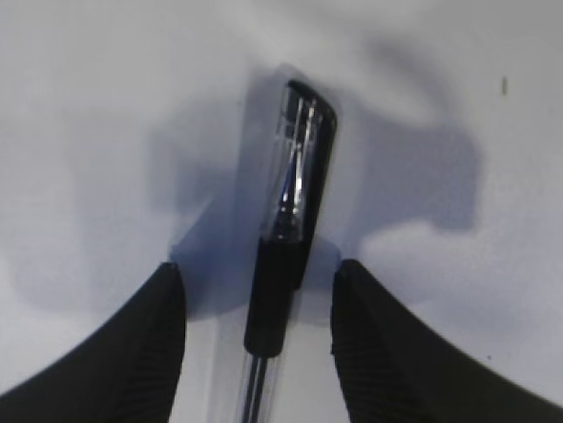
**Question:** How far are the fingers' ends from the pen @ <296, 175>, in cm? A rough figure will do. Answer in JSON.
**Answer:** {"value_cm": 3}

